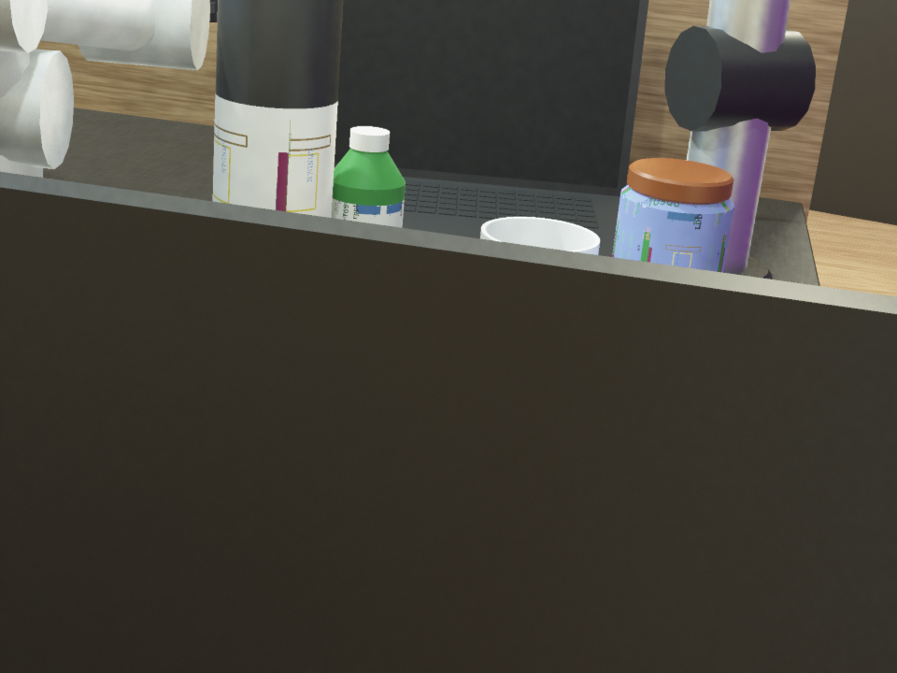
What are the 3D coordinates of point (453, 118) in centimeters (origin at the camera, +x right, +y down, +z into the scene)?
(0.5, -21.9, 134.5)

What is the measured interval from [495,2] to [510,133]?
129 millimetres

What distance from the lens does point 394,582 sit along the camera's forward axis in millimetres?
523

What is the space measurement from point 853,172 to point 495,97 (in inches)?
124.73

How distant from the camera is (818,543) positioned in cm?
48.3

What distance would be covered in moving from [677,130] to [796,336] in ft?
3.45

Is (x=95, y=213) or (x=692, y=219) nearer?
(x=95, y=213)

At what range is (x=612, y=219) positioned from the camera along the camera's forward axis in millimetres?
1278

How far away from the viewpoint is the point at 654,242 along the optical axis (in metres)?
0.91

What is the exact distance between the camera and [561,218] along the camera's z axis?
1261mm

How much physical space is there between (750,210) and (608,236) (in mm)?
192

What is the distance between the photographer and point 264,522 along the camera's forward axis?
0.53m

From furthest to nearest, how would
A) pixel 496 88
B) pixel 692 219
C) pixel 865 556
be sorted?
pixel 496 88 > pixel 692 219 > pixel 865 556

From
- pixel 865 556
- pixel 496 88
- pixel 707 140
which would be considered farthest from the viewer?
pixel 496 88

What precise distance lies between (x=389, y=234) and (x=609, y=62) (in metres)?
0.90

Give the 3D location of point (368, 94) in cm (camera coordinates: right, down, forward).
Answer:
(-8.0, -24.2, 134.1)

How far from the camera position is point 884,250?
394.8 cm

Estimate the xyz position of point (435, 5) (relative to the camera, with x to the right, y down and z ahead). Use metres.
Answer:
(-0.012, -0.327, 1.319)

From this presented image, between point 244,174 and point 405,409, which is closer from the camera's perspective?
point 405,409

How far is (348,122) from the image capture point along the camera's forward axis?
4.424 feet

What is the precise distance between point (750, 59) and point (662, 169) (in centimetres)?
14.2

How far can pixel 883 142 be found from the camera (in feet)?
13.72

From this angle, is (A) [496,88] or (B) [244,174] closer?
(B) [244,174]
